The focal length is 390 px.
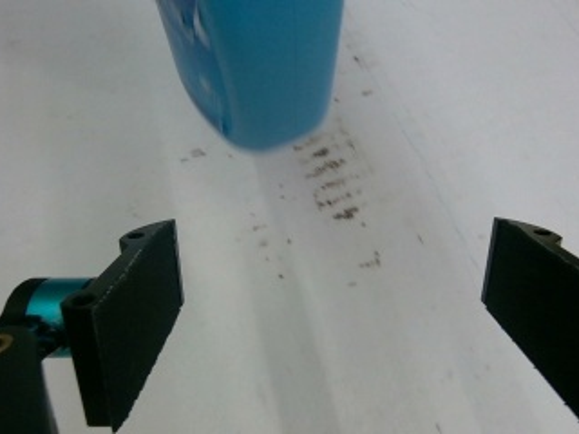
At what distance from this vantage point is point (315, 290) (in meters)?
0.225

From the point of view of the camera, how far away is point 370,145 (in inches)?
10.24

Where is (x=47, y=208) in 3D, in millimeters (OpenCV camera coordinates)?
(-147, -5, 239)

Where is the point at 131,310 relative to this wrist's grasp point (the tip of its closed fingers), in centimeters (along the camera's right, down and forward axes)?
(-3.9, 1.1, -3.9)

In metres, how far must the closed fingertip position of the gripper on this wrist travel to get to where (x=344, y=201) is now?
0.136

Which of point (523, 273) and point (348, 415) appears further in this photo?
point (348, 415)

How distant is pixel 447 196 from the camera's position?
248 millimetres

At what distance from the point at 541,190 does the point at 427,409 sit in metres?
0.156

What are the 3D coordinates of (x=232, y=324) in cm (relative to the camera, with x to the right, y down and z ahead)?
(-3.1, 5.9, 21.7)

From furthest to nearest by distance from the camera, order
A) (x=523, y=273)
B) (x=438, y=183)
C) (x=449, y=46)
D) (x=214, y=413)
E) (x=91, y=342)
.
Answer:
(x=449, y=46)
(x=438, y=183)
(x=214, y=413)
(x=523, y=273)
(x=91, y=342)

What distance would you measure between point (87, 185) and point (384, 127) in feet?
0.641

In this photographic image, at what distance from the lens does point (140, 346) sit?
3.02 inches

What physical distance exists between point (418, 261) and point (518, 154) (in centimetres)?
10.6

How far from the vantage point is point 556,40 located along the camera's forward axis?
29.9 cm

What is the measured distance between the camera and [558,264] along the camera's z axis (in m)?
0.076

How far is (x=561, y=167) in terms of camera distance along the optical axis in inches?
10.17

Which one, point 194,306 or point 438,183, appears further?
point 438,183

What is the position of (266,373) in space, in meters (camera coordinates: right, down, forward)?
(-0.012, 0.083, 0.208)

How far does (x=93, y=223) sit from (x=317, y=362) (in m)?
0.155

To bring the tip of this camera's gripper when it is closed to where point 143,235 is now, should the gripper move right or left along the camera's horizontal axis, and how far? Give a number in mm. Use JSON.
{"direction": "left", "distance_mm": 42}

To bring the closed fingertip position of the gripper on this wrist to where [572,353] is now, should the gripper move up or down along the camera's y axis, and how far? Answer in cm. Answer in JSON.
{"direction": "down", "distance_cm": 1.9}

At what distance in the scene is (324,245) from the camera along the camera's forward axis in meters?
0.235

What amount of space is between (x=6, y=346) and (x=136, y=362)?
23mm

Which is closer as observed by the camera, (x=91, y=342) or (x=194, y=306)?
(x=91, y=342)

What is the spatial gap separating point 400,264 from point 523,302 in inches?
5.74

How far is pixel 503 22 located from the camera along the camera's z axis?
30.4 centimetres

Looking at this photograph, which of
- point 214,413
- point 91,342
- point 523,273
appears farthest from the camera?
point 214,413
